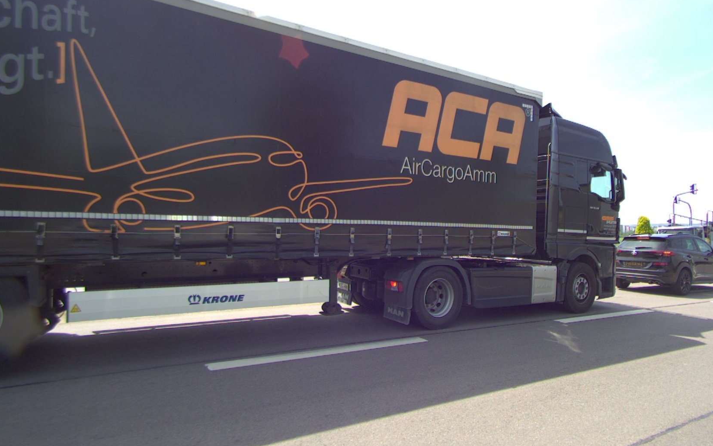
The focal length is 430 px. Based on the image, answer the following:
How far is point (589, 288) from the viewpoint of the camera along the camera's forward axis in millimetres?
8514

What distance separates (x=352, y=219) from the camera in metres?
5.84

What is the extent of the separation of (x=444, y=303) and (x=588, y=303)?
4.34 m

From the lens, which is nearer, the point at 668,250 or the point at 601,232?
the point at 601,232

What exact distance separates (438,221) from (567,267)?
3.36m

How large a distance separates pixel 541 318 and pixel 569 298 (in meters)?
1.13

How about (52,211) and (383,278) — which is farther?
(383,278)

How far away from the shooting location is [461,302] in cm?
709

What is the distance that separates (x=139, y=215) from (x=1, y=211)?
1104mm

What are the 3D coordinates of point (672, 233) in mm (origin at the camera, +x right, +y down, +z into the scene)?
(23284, 753, 30310)

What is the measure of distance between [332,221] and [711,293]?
37.4 ft

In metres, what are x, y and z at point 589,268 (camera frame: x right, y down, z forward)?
(4.91, 0.92, 8.71)

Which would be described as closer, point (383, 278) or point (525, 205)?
point (383, 278)

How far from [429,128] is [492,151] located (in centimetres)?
140

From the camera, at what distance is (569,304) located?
8.13 m

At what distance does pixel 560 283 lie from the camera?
316 inches

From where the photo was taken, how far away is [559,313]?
308 inches

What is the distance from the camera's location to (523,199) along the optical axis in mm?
7463

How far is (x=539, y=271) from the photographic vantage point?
25.3 ft

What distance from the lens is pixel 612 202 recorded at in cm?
875

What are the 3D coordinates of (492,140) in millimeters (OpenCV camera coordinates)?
(2286, -1330, 7068)

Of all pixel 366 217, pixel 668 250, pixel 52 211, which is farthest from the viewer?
pixel 668 250

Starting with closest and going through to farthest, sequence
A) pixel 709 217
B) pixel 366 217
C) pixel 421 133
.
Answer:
pixel 366 217
pixel 421 133
pixel 709 217
